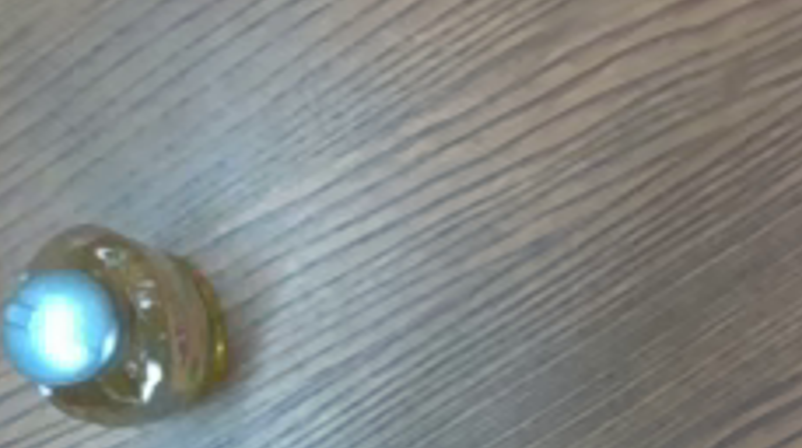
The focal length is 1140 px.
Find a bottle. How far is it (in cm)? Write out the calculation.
Location: (113, 330)
Edge pixels: (77, 417), (158, 254)
Apparent span = sqrt((158 - 77)**2 + (417 - 254)**2) = 182 px
Physical span ~ 6.1 cm
Depth = focal length * physical span / apparent span = 1140 * 6.1 / 182 = 38.2 cm
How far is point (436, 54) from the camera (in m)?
0.47
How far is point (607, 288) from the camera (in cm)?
44.8
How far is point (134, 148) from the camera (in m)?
0.47
